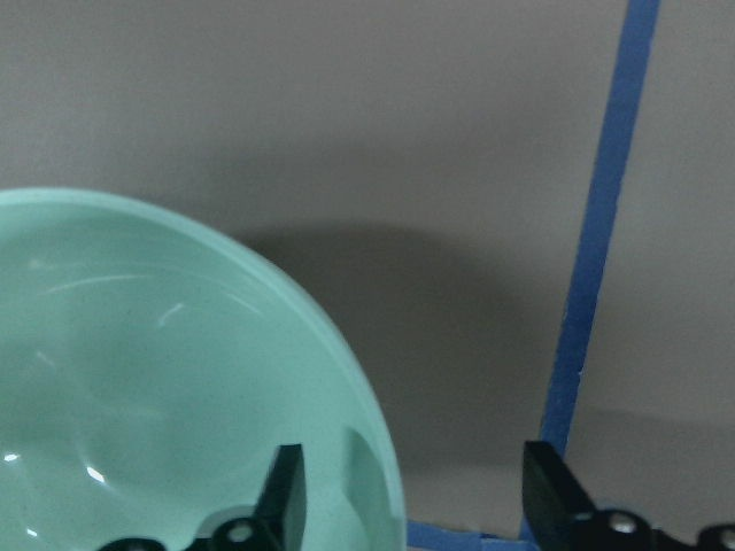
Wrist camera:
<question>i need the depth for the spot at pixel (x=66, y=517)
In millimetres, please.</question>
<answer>175</answer>
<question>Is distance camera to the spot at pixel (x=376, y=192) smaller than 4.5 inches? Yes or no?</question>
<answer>no</answer>
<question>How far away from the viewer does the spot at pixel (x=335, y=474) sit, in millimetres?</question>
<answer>170</answer>
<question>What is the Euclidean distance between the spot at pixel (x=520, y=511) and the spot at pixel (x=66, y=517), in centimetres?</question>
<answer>15.3</answer>
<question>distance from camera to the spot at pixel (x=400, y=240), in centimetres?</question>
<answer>17.6</answer>
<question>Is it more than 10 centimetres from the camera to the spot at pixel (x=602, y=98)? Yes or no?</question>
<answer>yes</answer>
